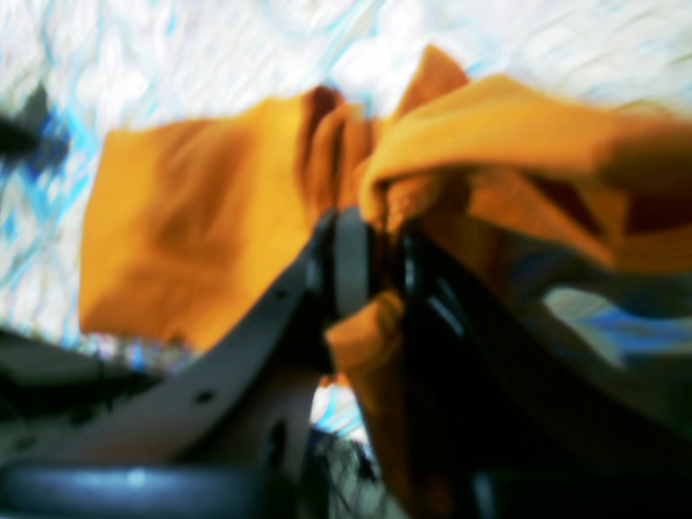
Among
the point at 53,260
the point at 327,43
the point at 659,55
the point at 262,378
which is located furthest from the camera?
the point at 53,260

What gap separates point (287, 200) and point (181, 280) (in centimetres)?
8.6

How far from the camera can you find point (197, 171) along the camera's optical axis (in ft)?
0.769

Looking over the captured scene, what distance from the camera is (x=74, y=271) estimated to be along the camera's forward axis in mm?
334

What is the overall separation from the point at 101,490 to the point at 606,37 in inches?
9.47

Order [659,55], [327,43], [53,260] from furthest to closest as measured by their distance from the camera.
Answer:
[53,260] → [327,43] → [659,55]

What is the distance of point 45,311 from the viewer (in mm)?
348

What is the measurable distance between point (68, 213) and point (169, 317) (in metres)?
0.171

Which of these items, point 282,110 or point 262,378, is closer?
point 262,378

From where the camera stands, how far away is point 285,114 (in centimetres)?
21.6

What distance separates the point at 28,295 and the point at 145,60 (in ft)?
0.740

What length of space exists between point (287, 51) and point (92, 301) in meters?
0.202

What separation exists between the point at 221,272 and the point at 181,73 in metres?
0.162

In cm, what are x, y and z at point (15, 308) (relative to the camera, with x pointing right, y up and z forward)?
(-29.1, -4.4, 36.6)

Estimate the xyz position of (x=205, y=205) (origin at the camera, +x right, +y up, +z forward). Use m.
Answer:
(-0.080, 0.031, 0.234)

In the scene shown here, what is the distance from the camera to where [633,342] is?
0.557ft

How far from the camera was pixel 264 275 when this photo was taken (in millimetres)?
218

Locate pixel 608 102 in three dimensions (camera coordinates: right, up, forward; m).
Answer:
(0.124, 0.074, 0.177)

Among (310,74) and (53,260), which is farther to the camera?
(53,260)

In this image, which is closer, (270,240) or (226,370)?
(226,370)

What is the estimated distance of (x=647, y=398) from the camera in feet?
0.547

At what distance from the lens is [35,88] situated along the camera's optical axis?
0.370m

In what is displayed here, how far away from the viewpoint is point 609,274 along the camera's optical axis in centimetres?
17.4
